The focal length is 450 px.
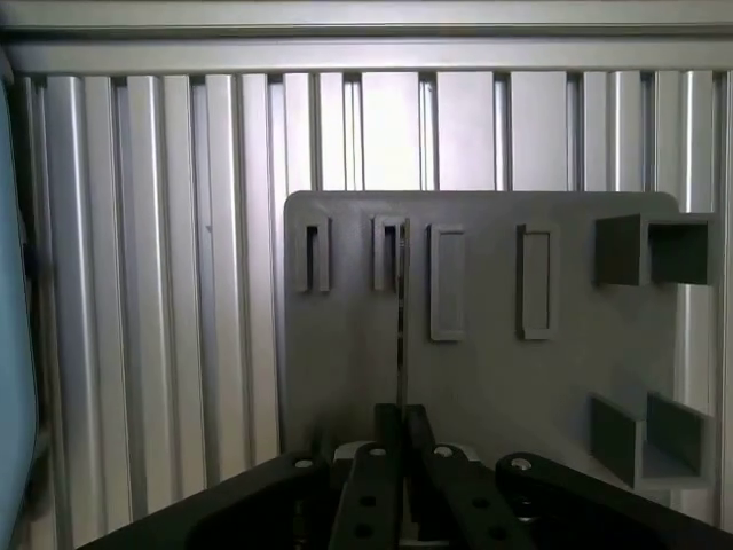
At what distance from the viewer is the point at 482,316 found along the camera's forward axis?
23.2 cm

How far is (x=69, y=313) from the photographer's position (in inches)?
9.22

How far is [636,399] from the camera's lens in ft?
0.783

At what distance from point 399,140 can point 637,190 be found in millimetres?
131

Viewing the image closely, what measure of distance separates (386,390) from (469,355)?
4.6 centimetres

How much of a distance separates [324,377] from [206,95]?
158mm

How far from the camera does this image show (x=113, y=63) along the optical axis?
9.02 inches

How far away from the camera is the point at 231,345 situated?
0.237 m

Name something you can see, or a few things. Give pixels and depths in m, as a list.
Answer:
- grey fixture plate (493, 367): 0.234 m

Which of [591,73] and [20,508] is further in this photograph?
[591,73]

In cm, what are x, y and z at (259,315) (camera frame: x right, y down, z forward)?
(-5.6, 1.9, 23.7)

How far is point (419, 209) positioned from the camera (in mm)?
230

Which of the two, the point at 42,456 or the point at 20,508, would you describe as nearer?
the point at 20,508

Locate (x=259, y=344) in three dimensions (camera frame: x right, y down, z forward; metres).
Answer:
(-0.056, 0.034, 0.238)

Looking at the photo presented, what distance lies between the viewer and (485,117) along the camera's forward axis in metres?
0.237

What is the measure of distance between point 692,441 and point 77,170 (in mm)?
332

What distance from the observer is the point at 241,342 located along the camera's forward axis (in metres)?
0.237
